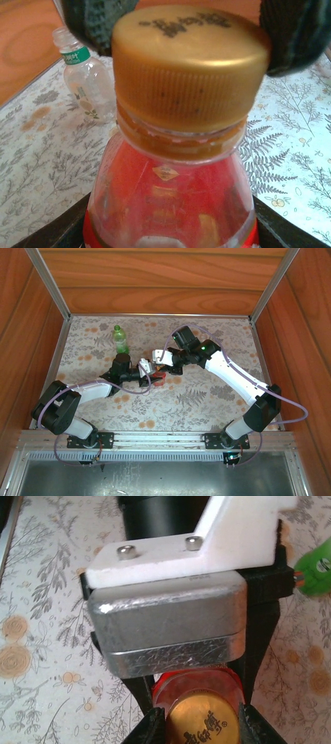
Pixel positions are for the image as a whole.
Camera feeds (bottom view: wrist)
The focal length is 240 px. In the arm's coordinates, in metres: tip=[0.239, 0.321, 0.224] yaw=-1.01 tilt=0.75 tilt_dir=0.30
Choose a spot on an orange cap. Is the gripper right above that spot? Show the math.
Orange cap: at (203, 733)
Where the gripper would land: (200, 717)
Error right in the image ~ -0.001 m
Error up in the image ~ -0.005 m
Image right, in the arm's axes = (cos(yaw), sin(yaw)) = (cos(-1.01), sin(-1.01)) = (0.532, -0.847)
Image up, in the arm's axes = (-sin(yaw), cos(yaw)) = (0.847, 0.532)
Move = error right * image right + error up * image up = -0.001 * (0.532, -0.847) + (-0.005) * (0.847, 0.532) = (-0.005, -0.002) m
New position = tip + move = (0.239, 0.321) + (-0.005, -0.002) = (0.234, 0.319) m
Distance to move = sqrt((-0.005)**2 + (-0.002)**2) = 0.005 m
Lined up (within 0.02 m)? 0.005 < 0.02, so yes
